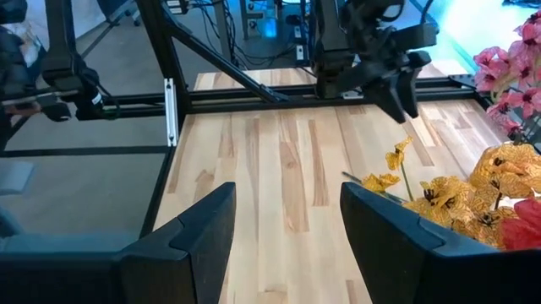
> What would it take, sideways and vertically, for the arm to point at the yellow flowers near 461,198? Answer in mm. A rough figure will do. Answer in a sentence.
You point straight at the yellow flowers near 461,198 after moving 114 mm right and 36 mm down.
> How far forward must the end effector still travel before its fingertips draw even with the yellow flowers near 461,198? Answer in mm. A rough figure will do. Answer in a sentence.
To be level with the yellow flowers near 461,198, the gripper must still advance 58 mm.
